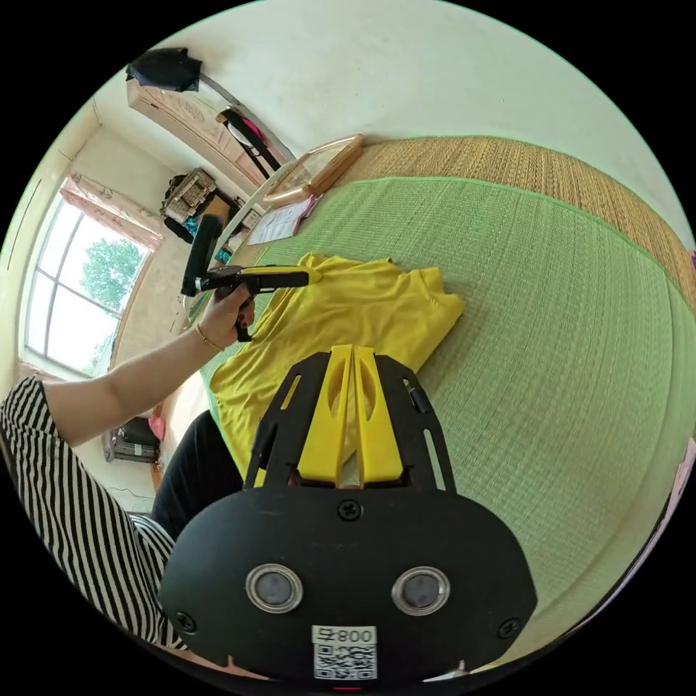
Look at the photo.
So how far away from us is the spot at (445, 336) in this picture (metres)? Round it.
0.23m

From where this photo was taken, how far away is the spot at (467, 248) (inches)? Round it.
10in

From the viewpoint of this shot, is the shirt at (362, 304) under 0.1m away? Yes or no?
No

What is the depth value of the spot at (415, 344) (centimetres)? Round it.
24cm

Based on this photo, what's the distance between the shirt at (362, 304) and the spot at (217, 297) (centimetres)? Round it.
23cm

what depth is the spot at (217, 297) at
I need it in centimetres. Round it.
27cm

